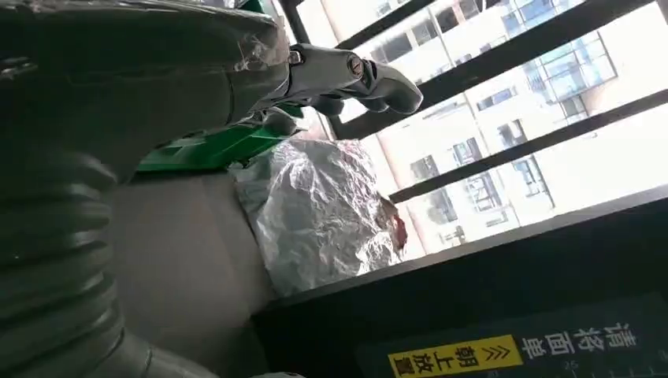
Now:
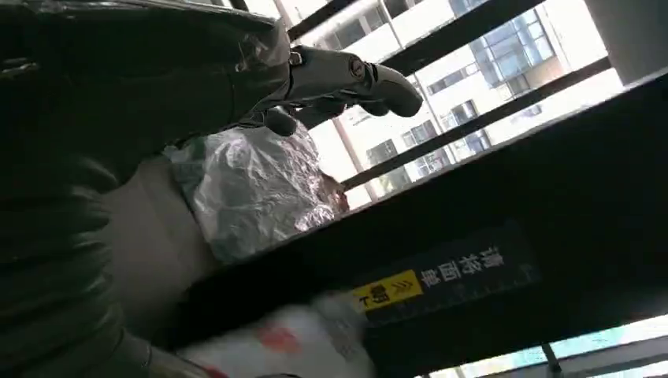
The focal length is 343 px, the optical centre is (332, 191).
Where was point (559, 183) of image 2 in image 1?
out of view
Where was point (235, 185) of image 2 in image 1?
[297, 208]
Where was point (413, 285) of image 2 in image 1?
[511, 353]
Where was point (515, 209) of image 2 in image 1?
[657, 283]
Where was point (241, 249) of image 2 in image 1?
[301, 277]
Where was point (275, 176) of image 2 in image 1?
[336, 199]
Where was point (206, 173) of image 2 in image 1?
[270, 194]
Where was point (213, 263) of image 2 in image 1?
[273, 293]
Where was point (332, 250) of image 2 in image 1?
[417, 300]
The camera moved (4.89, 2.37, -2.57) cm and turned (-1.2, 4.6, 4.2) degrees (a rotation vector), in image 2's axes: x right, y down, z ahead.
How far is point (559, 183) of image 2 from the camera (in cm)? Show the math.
Same point in image 1: out of view, so can't triangulate
Depth by eye: about 23.3 cm
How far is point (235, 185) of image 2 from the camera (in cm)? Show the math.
Same point in image 1: (297, 208)
Lens distortion: small
Without the rotation = (297, 208) rotated by (1.2, -4.6, -4.2) degrees = (270, 205)
Disparity in x = 270 - 235 = 35 px
Pixels from centre = 270 - 332 = -62 px
Depth = (focal length * move right - pixels from centre * move ahead) / disparity = (343 * 4.89 - (-62) * (-2.57)) / 35 = (1677.27 - 159.34) / 35 = 1517.93 / 35 = 43.4 cm
